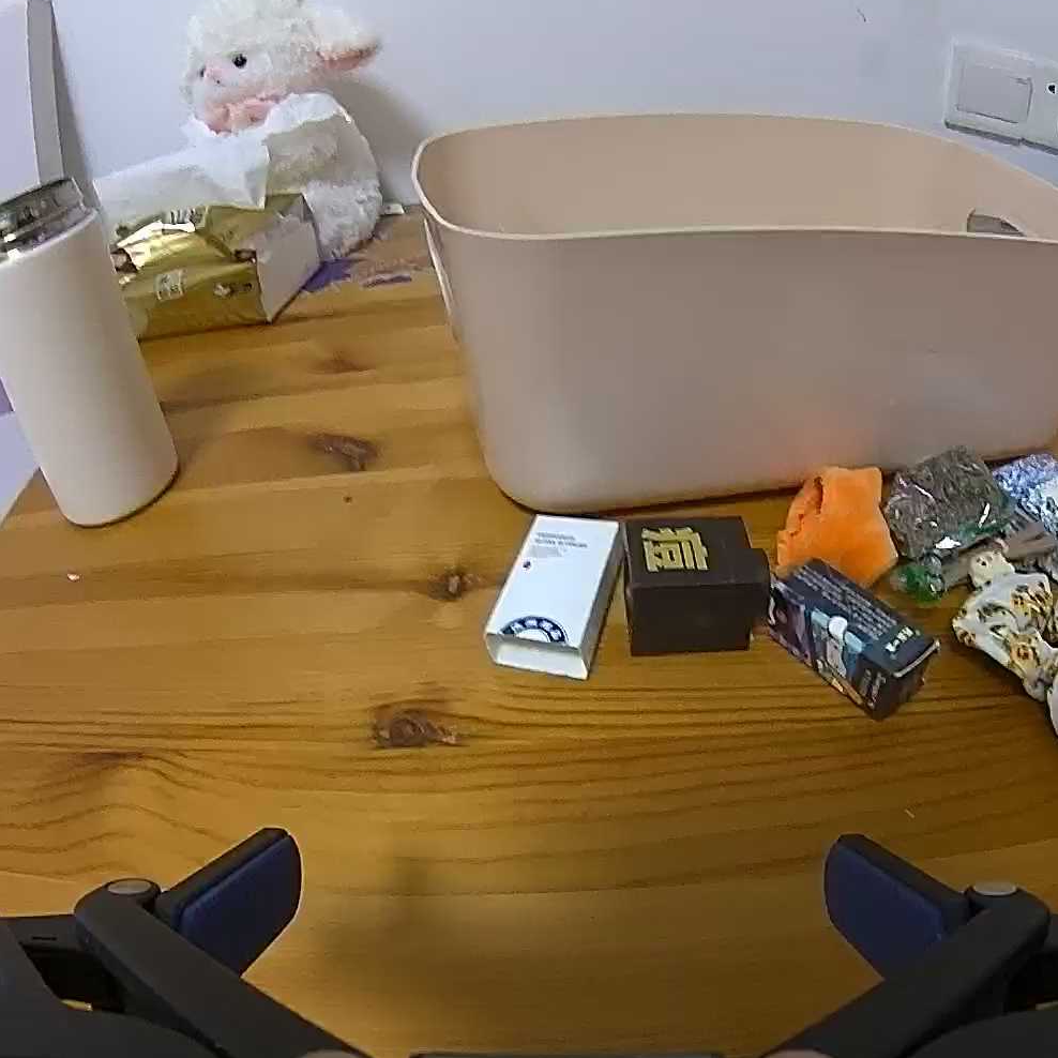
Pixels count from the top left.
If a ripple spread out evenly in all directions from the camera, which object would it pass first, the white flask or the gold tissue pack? the white flask
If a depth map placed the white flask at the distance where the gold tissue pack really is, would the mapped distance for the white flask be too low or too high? too high
